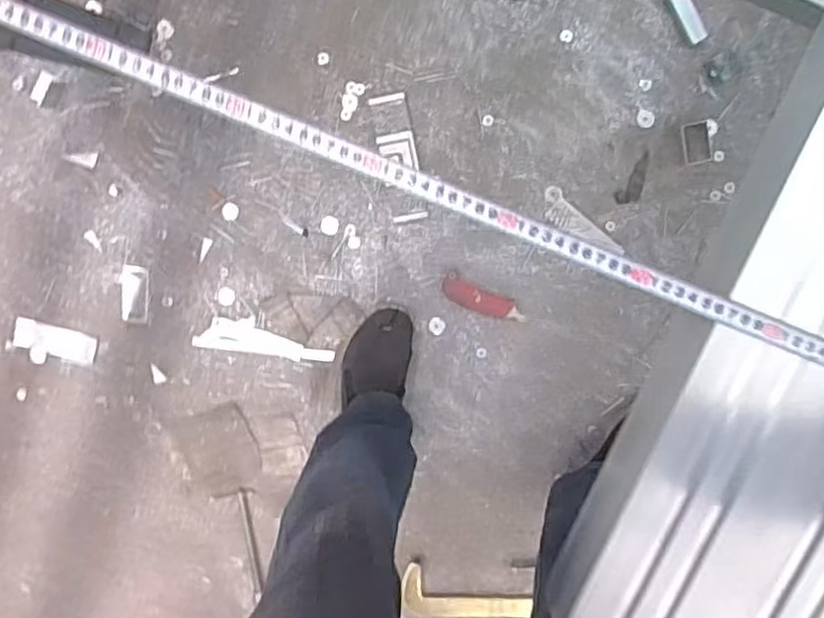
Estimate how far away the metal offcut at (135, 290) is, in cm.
114.5
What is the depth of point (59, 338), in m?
1.147
